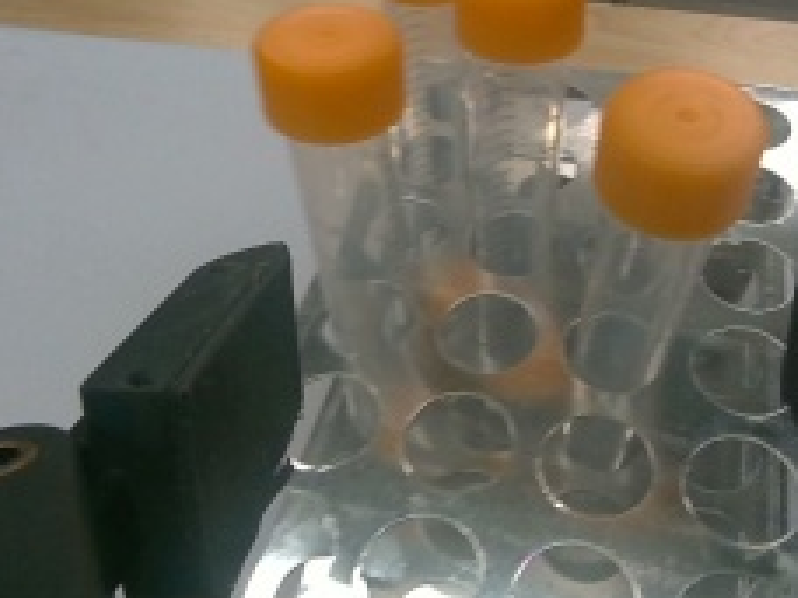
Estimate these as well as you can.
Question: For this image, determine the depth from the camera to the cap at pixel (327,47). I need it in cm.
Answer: 10.3 cm.

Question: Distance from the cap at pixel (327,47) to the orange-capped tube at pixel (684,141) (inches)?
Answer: 1.9 in.

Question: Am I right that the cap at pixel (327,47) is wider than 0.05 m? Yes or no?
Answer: No.

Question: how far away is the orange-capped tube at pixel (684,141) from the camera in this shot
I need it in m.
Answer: 0.091 m.

